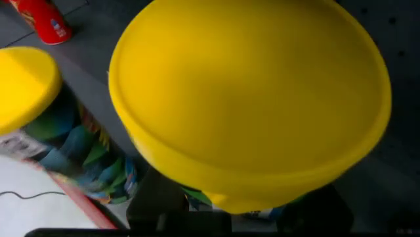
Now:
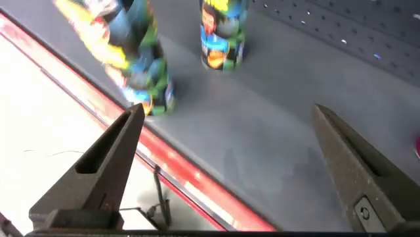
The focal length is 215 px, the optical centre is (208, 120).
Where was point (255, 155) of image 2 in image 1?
out of view
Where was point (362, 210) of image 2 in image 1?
on the gripper
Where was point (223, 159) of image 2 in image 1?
out of view
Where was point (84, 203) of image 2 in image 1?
on the gripper
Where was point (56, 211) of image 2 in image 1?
on the gripper
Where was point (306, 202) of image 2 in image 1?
out of view
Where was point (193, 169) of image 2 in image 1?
out of view
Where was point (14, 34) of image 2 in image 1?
out of view
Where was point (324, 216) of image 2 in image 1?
out of view
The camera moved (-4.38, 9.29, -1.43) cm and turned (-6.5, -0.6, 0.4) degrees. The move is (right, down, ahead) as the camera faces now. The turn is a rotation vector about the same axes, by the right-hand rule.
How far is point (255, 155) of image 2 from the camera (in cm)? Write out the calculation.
Match in image 1: out of view, so can't triangulate
Estimated depth ≈ 26.9 cm
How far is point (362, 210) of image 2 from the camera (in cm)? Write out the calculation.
Match in image 1: it moves with the camera, so can't triangulate
Estimated depth ≈ 7.8 cm
